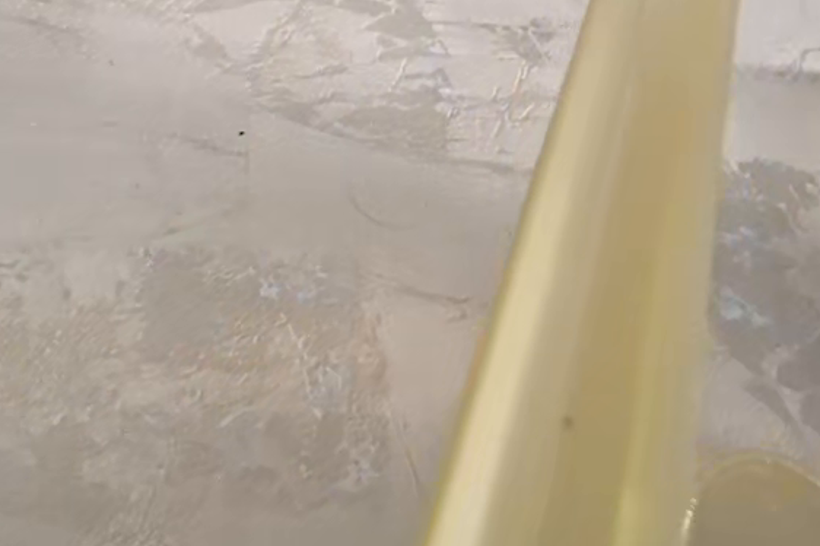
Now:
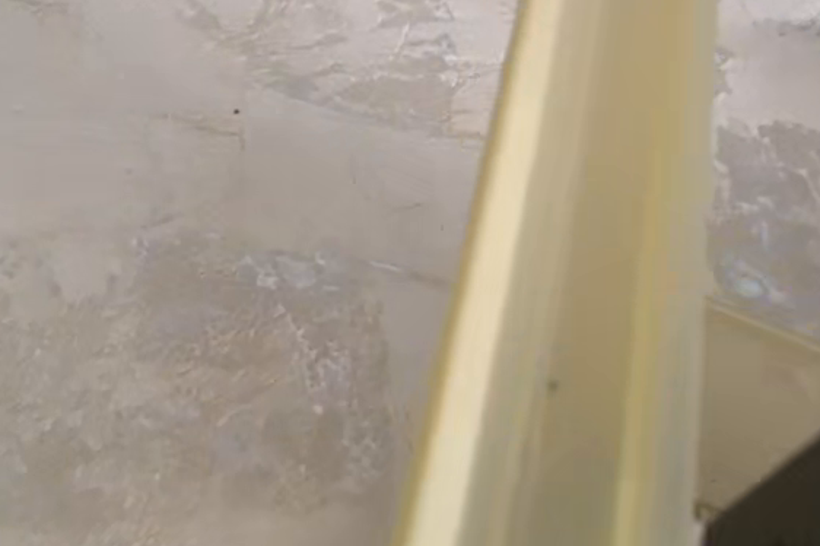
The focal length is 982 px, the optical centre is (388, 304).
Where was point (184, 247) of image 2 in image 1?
[190, 257]
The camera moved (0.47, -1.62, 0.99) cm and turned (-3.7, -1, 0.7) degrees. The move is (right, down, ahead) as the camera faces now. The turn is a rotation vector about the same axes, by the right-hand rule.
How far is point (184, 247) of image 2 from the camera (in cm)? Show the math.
Same point in image 1: (190, 257)
Lens distortion: small
With the camera's turn undone = (190, 257) rotated by (3.7, 1, -0.7) degrees = (206, 196)
Shift in y = 196 − 247 = -51 px
Pixels from centre = 196 − 304 = -108 px
Depth = (focal length × move down − pixels from centre × move ahead) / shift = (982 × (-1.62) − (-108) × 0.99) / (-51) = (-1590.84 − (-106.92)) / (-51) = -1483.92 / (-51) = 29.1 cm
